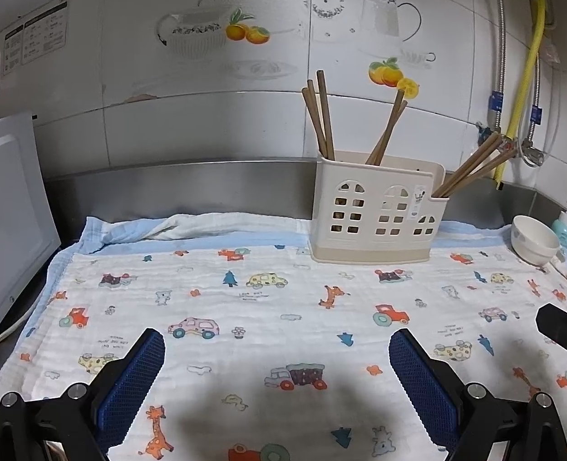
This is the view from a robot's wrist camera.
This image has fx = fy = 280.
What is the distance between the camera and the spot at x=230, y=429, in inches? A rough figure will do.
Answer: 7 in
Estimate the camera's range to the patterned cloth at x=274, y=322. (Unit: inches) A rough figure will do.
Answer: 11 in
Which has the larger depth value, the spot at x=458, y=386 or the spot at x=145, y=233?
Answer: the spot at x=145, y=233
Need depth of the cream plastic utensil holder at x=376, y=212 from the camera. (Unit: inches) A rough figure will do.
Answer: 14 in
